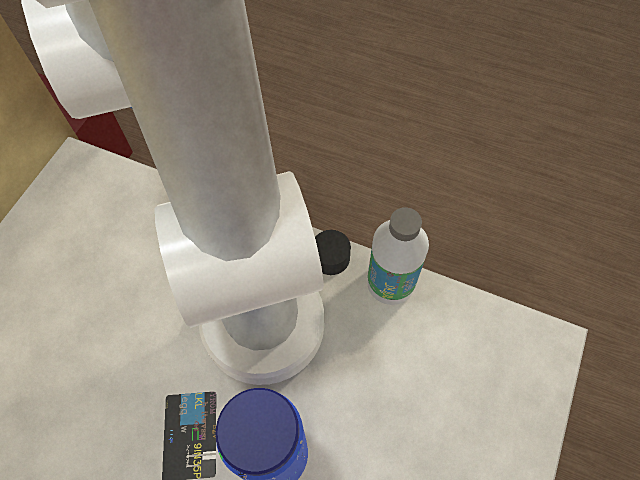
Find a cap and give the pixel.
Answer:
(333, 251)

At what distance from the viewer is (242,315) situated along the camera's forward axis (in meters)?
0.502

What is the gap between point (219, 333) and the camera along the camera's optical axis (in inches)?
23.83

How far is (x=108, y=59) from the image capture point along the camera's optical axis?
38.2cm

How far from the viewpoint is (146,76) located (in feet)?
0.988

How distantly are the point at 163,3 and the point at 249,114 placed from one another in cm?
8.9

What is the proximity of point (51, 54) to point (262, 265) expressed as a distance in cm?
20.2

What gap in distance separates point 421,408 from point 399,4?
1551mm

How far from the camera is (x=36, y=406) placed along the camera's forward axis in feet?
1.990

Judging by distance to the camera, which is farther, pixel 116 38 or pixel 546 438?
pixel 546 438

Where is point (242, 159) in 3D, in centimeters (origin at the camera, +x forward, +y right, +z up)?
(35.8, -4.9, 5.1)

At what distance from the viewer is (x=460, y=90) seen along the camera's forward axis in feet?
5.433

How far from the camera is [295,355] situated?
593 millimetres

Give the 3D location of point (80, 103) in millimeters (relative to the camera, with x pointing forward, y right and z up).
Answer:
(404, -171, 97)

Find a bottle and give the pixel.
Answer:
(397,257)

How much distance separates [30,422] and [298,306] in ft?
1.008

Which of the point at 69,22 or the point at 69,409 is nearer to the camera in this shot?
the point at 69,22

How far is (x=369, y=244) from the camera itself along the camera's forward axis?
4.676 ft

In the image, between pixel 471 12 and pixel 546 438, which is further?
pixel 471 12
